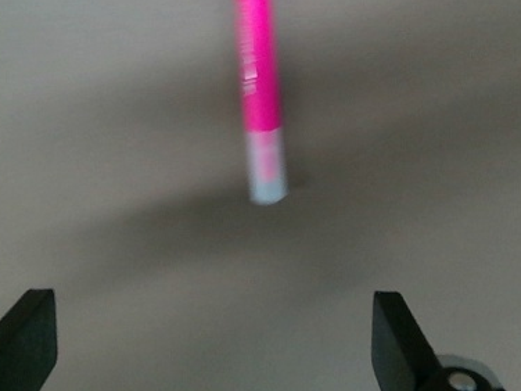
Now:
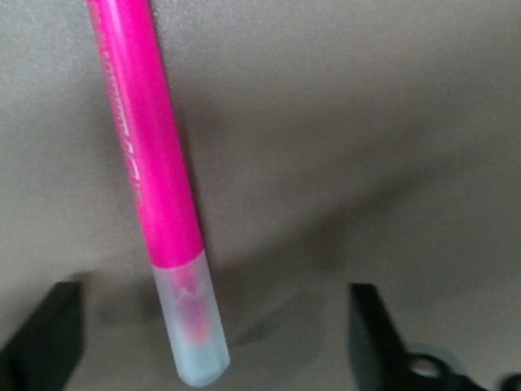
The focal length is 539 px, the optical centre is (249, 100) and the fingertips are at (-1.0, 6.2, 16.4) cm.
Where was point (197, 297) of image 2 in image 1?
[274, 153]
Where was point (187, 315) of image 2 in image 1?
[265, 161]
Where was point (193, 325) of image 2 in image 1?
[268, 167]
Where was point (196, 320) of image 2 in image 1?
[270, 166]
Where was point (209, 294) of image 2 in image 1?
[281, 153]
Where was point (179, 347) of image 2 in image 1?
[256, 179]
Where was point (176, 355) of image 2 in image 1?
[253, 184]
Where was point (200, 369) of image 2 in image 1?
[267, 194]
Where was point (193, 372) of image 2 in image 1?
[262, 195]
